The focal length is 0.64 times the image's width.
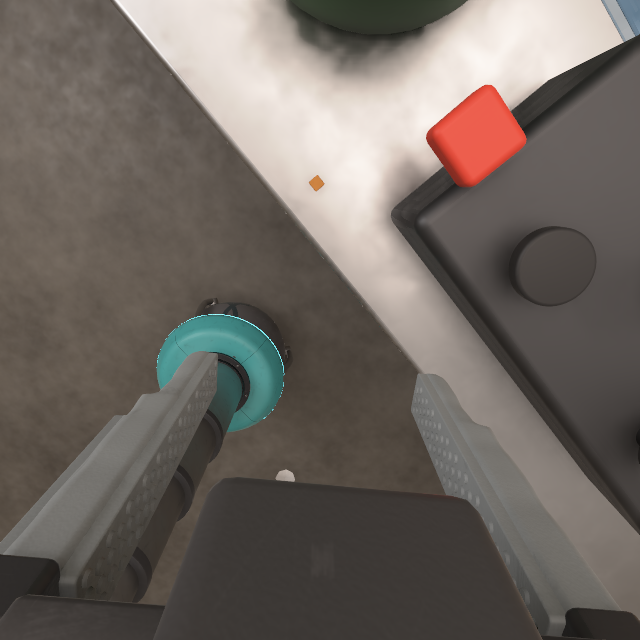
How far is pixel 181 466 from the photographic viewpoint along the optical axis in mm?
729

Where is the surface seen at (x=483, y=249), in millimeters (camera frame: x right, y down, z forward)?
(158, -68, 401)

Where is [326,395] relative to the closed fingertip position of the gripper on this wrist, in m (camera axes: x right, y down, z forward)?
(0.026, 0.264, 1.425)

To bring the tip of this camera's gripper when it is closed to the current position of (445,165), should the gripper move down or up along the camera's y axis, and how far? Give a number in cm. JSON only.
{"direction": "up", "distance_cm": 15.9}

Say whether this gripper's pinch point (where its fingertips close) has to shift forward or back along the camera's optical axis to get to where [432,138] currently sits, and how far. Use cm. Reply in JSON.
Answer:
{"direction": "forward", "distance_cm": 17.6}

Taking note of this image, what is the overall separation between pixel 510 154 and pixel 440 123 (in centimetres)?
6.3

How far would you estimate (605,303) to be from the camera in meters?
0.41

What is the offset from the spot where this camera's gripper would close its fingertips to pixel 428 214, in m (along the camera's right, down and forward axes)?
(0.105, -0.125, 0.229)

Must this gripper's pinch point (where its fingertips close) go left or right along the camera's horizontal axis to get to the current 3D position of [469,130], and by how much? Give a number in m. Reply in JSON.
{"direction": "right", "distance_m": 0.121}

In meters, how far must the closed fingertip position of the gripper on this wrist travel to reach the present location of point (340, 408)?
1.48

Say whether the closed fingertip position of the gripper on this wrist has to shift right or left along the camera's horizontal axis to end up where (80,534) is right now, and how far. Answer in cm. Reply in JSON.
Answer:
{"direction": "left", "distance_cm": 4.2}

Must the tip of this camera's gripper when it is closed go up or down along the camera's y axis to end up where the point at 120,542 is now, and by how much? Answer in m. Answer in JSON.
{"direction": "down", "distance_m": 0.020}

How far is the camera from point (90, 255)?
1.45 metres

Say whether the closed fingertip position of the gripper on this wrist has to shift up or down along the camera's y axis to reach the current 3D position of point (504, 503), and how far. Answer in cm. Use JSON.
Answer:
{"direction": "down", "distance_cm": 1.7}

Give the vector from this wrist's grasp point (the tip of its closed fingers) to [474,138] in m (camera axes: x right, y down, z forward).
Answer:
(0.126, -0.171, 0.169)

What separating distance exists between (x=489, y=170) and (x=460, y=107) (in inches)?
2.17

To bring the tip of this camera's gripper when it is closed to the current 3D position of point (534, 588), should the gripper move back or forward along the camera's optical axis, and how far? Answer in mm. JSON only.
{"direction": "back", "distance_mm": 91}

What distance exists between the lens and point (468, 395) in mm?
646

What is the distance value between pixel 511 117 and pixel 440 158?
0.197 ft

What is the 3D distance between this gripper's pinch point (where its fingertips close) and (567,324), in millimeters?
360
